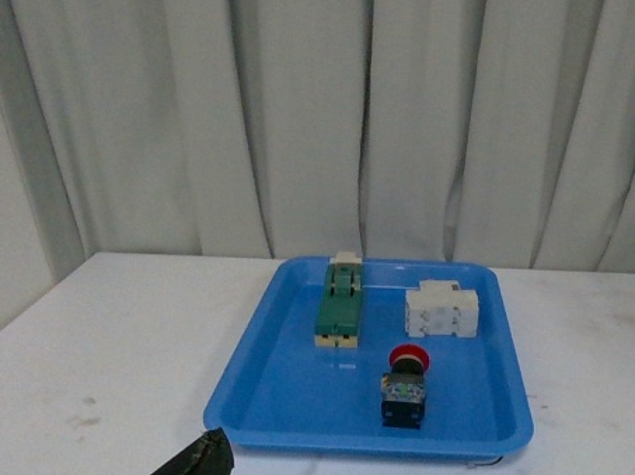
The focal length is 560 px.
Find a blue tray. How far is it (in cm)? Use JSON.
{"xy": [288, 411], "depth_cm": 49.8}
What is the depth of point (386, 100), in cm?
62.5
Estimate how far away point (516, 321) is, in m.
0.64
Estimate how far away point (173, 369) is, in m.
0.54
